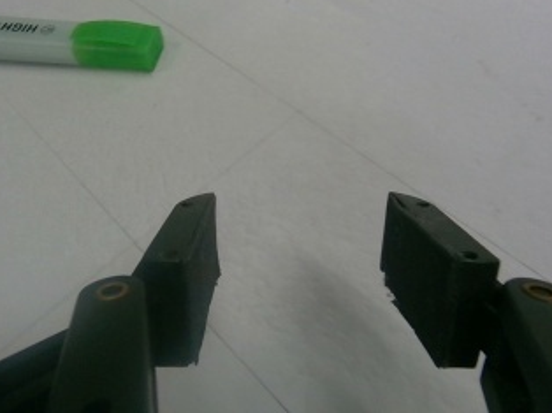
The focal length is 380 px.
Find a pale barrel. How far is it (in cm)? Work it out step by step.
Location: (4, 36)
Opposite edges: (2, 58), (4, 17)
Size in the image = sqrt((4 - 2)^2 + (58 - 17)^2) = 41 px
True size ≈ 2.1 cm
Depth = focal length * true size / size in the image = 380 * 2.1 / 41 = 19.5 cm
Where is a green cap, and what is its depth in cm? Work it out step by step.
Location: (115, 44)
Opposite edges: (72, 46), (162, 46)
Size in the image = 162 - 72 = 90 px
True size ≈ 4.3 cm
Depth = focal length * true size / size in the image = 380 * 4.3 / 90 = 18.2 cm
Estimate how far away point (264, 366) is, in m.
0.124
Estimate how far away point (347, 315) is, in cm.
13.1
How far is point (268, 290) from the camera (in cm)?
13.6
